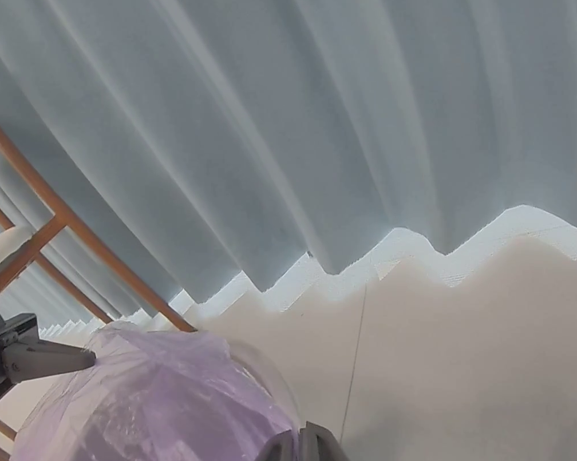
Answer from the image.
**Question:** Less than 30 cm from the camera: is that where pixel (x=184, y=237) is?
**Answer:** nope

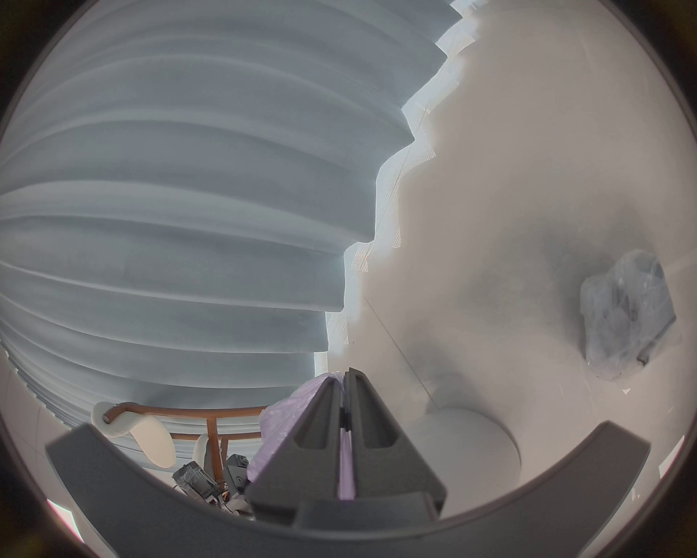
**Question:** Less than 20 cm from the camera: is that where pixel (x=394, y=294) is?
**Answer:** nope

